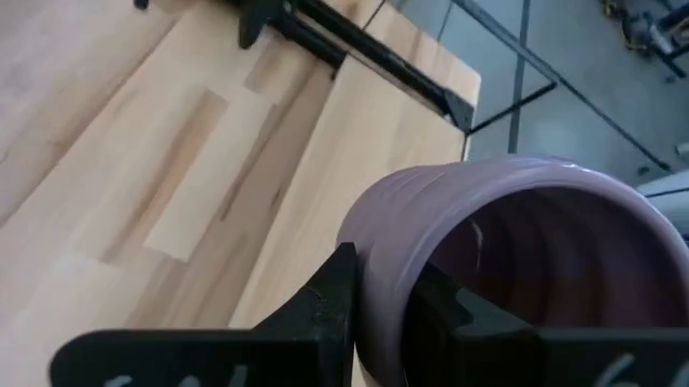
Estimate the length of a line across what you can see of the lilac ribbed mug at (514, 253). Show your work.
True size ≈ 7.9 cm
Edge pixels: (363, 285), (667, 222)
Size in pixels = √((667 − 363)² + (285 − 222)²) = 310 px
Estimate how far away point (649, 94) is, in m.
3.19
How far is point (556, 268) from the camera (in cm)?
12.9
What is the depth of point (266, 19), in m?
0.42
